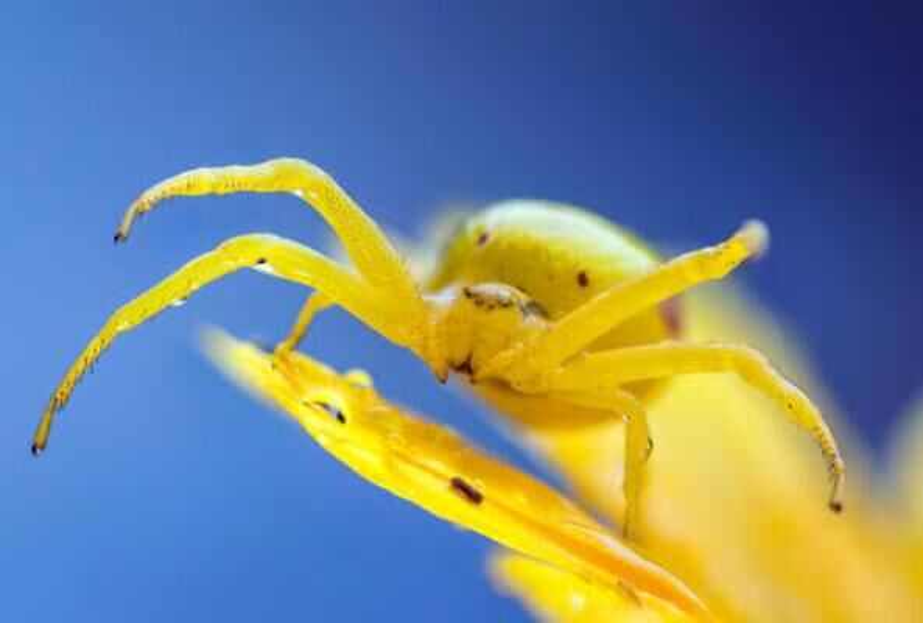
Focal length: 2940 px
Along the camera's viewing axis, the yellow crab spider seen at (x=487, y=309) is 7.8 cm out.
